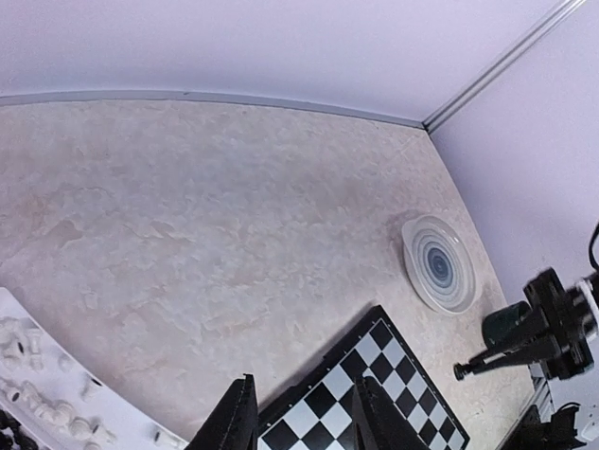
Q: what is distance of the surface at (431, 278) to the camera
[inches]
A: 20.7 in.
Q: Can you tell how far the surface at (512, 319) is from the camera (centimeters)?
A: 50.3 cm.
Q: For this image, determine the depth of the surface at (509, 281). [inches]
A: 27.7 in.
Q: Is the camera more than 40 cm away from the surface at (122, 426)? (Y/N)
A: N.
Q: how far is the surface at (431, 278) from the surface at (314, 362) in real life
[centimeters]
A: 26.7 cm.
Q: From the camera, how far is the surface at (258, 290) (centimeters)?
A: 37.7 cm.
